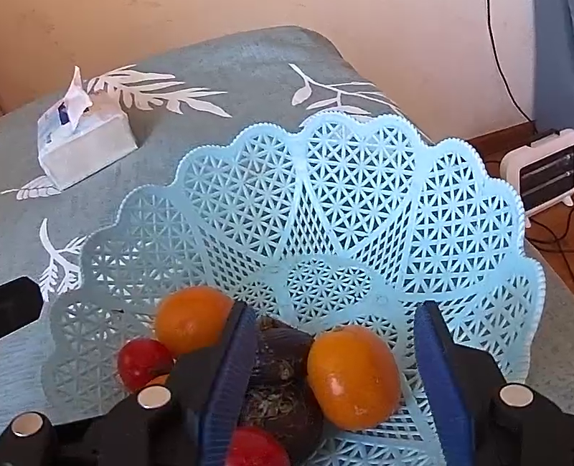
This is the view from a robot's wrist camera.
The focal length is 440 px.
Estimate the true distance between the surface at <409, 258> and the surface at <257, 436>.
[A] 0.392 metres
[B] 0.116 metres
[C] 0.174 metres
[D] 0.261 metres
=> [B] 0.116 metres
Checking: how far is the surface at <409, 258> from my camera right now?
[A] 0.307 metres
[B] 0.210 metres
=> [B] 0.210 metres
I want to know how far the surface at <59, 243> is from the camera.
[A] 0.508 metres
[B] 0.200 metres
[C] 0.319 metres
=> [C] 0.319 metres
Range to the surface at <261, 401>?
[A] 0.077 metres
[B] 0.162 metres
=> [B] 0.162 metres
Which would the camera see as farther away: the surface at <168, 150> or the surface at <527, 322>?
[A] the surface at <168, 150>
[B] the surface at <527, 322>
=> [A] the surface at <168, 150>
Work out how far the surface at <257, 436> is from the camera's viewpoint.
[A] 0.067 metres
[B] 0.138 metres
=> [B] 0.138 metres
